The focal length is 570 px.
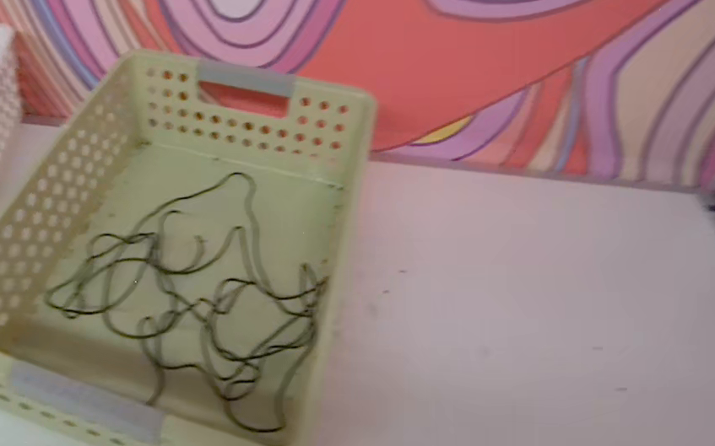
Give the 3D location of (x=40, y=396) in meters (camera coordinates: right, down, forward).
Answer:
(-0.149, 0.079, 0.240)

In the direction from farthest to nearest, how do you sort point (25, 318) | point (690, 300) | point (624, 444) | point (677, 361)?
point (690, 300), point (677, 361), point (624, 444), point (25, 318)

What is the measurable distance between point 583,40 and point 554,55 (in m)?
0.021

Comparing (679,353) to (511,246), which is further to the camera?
(511,246)

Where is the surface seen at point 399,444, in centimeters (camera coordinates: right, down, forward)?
(2.0, 12.3, 35.8)

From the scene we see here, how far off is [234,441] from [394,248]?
24.7 centimetres

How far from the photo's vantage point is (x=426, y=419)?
37.4 centimetres

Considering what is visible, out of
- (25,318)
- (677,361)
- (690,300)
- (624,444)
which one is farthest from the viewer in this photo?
(690,300)

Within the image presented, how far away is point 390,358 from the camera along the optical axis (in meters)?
0.398

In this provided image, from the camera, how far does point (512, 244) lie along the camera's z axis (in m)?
0.501

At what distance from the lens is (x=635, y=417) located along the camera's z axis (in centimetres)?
41.5

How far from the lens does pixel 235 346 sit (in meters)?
0.370

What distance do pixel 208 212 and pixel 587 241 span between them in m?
0.298

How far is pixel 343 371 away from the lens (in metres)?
0.382

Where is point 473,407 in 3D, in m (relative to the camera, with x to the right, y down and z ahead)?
(0.065, 0.108, 0.389)

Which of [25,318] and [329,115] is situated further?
[329,115]

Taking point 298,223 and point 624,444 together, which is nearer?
point 624,444

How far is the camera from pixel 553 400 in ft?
1.337

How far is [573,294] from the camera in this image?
47.7 centimetres

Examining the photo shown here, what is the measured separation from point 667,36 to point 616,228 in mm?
143

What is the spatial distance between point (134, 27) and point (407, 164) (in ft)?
0.917

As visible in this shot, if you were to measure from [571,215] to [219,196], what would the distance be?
0.949 feet

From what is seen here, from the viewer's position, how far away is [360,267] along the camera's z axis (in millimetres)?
448
